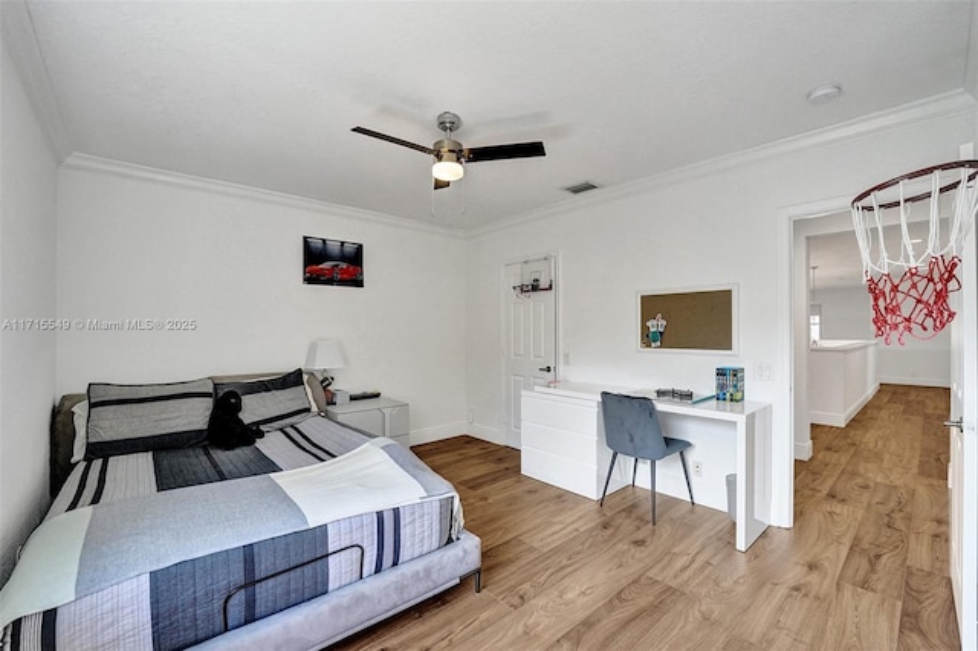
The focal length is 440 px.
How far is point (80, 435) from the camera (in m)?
2.746
